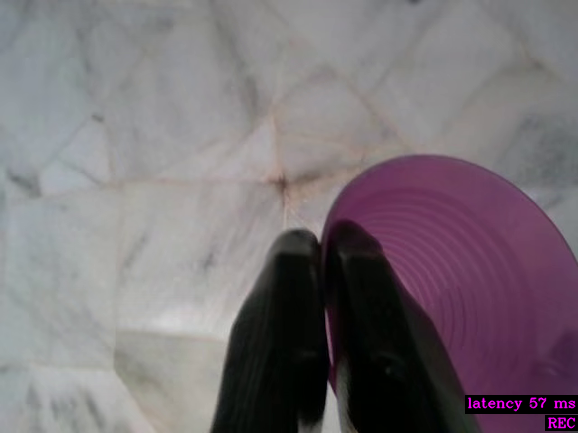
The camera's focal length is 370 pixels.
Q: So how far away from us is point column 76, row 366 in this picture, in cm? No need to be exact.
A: 83 cm.
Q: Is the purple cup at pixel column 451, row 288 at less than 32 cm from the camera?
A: Yes.
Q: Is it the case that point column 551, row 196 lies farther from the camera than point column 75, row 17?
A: No.
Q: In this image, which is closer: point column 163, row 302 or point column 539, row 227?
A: Point column 539, row 227.
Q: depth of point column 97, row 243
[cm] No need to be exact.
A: 84 cm.
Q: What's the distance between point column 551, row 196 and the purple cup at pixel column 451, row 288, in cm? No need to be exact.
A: 63 cm.
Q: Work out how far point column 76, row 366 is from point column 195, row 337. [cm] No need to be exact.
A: 31 cm.
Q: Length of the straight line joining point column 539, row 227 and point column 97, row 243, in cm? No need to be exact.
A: 89 cm.
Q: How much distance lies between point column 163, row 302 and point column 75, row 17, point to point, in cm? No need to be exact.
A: 72 cm.
